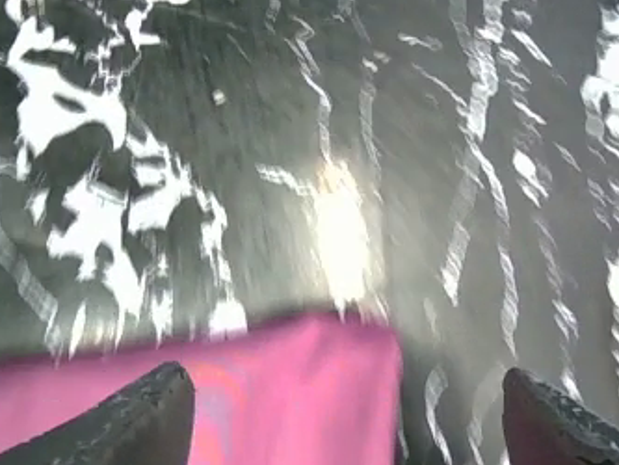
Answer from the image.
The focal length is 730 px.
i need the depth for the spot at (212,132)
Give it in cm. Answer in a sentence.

The distance between the lens and the spot at (212,132) is 22.6 cm.

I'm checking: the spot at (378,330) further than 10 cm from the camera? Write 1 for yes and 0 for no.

1

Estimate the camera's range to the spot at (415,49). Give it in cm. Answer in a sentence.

The camera is separated from the spot at (415,49) by 25.5 cm.

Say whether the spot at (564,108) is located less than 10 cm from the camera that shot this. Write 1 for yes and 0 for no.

0

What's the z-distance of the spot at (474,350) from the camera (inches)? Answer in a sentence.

The spot at (474,350) appears at a camera distance of 11.3 in.

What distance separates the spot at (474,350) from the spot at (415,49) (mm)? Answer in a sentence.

Between the spot at (474,350) and the spot at (415,49), the distance is 119 mm.

